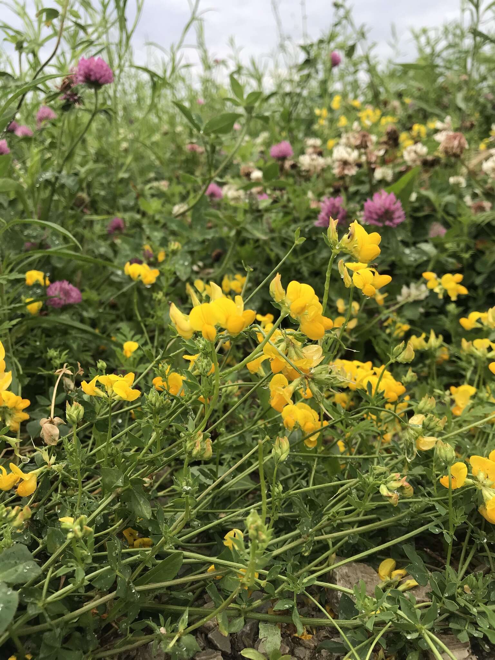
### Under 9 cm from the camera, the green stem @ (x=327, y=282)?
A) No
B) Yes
A)

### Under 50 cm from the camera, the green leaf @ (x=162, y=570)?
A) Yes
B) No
A)

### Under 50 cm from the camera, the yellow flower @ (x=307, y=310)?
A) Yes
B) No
A)

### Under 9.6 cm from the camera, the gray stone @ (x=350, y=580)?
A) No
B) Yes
A)

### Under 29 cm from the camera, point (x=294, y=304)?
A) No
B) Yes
B)

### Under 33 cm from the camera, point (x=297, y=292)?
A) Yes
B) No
A)

